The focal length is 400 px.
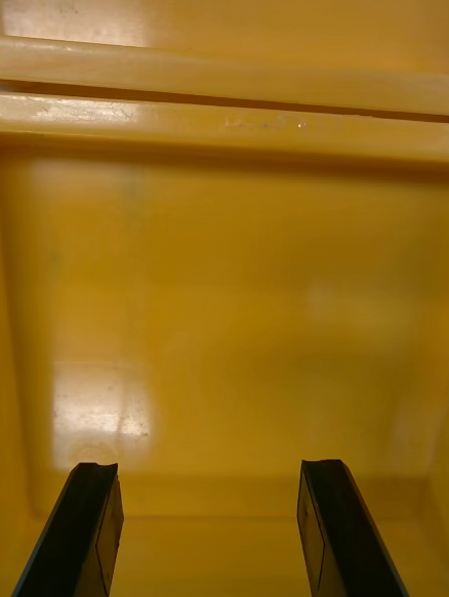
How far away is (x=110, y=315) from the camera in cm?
25.2

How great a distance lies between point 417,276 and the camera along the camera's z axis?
25.6 cm

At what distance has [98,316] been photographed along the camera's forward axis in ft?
0.83

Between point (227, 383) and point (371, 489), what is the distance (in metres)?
0.15

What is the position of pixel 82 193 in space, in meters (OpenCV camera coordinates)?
(-0.081, -0.060, 0.225)

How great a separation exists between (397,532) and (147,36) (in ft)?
1.24

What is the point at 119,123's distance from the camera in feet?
0.52

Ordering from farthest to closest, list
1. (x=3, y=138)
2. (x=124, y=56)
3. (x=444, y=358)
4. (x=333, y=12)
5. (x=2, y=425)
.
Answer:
1. (x=444, y=358)
2. (x=2, y=425)
3. (x=333, y=12)
4. (x=3, y=138)
5. (x=124, y=56)

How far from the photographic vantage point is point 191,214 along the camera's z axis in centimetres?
23.3

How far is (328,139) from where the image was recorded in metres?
0.16

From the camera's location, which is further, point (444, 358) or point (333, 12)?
point (444, 358)

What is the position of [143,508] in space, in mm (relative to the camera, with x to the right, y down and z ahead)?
(-62, 159, 307)

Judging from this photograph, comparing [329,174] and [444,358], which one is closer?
[329,174]

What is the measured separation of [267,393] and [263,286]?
0.08 metres

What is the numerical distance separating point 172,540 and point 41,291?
202 millimetres

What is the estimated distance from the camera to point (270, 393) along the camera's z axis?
0.28 m

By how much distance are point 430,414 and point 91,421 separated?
0.24 metres

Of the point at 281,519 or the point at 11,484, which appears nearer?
the point at 11,484

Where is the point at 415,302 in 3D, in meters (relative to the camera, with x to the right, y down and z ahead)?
(0.123, 0.003, 0.262)

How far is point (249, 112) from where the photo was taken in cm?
15.9

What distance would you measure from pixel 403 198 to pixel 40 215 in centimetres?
21.3

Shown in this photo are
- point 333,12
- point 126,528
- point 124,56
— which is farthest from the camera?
point 126,528

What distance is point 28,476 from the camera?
29.0cm
